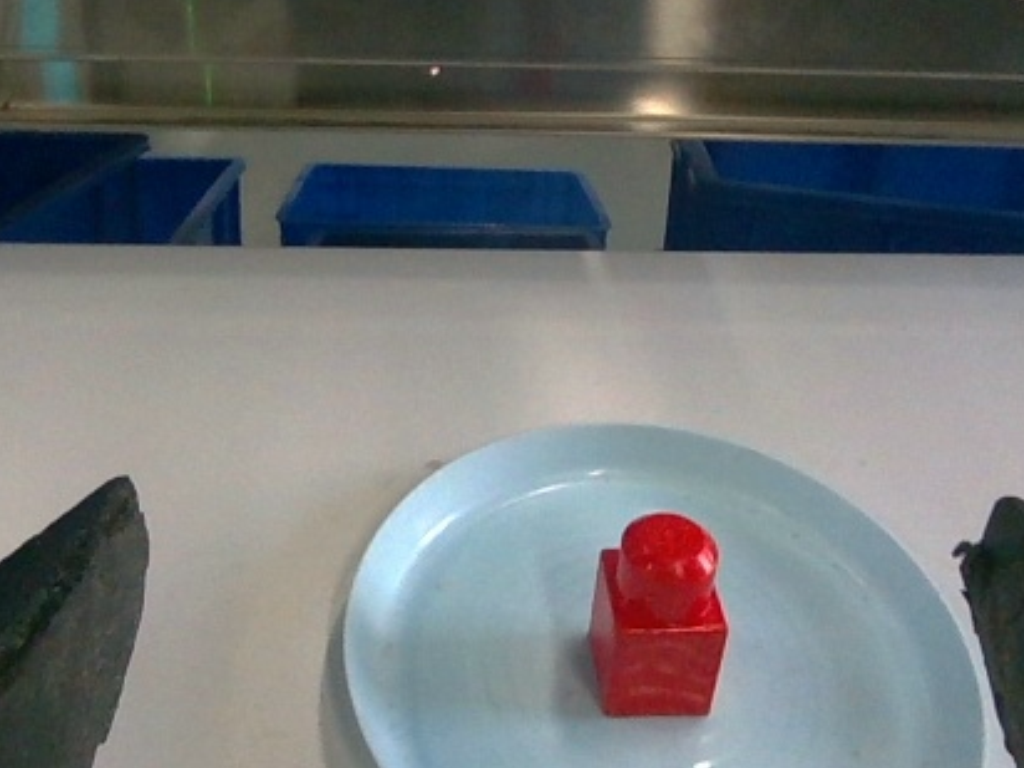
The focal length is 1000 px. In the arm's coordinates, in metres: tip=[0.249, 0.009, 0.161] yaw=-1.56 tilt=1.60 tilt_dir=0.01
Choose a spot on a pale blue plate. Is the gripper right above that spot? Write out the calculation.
Pale blue plate: pixel (478, 669)
Where the gripper would land: below the picture
Gap right in the picture ≈ -0.007 m
Gap up in the picture ≈ 0.136 m
Picture right, in the arm's axes = (cos(yaw), sin(yaw)) = (cos(-1.56), sin(-1.56)) = (0.011, -1.000)
Picture up, in the arm's axes = (-sin(yaw), cos(yaw)) = (1.000, 0.011)
Move = gap right × picture right + gap up × picture up = -0.007 × (0.011, -1.000) + 0.136 × (1.000, 0.011) = (0.136, 0.008) m
Target = tip + move = (0.249, 0.009) + (0.136, 0.008) = (0.385, 0.017) m
Distance to move = √(0.136² + 0.008²) = 0.136 m
Lined up (within 0.02 m)? 0.136 ≥ 0.02, so no
